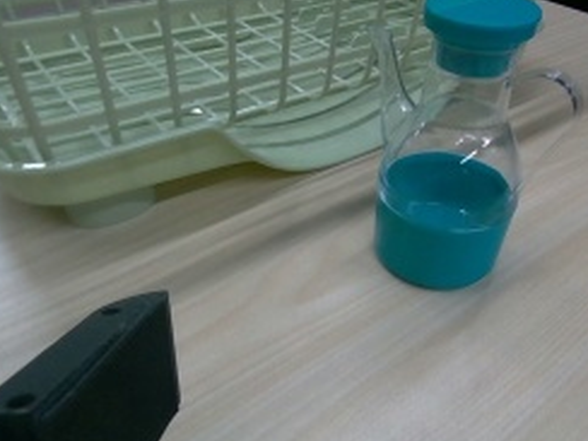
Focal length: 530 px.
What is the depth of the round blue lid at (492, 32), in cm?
18.4
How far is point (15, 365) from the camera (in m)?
0.21
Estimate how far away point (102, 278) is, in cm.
24.6
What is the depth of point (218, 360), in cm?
21.5
